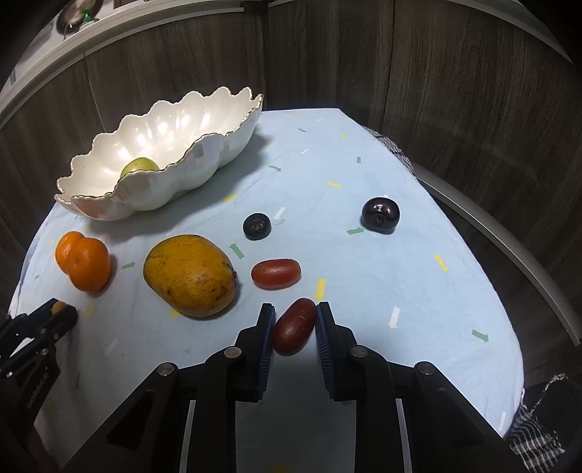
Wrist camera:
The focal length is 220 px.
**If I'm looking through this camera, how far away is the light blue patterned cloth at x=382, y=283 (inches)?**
Roughly 5.4 in

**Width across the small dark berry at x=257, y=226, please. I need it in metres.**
Roughly 0.022 m

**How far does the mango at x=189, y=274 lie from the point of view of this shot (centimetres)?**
Roughly 11.0 cm

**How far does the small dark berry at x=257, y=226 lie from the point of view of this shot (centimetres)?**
Roughly 16.3 cm

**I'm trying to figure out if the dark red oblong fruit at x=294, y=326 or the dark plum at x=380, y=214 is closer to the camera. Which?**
The dark red oblong fruit

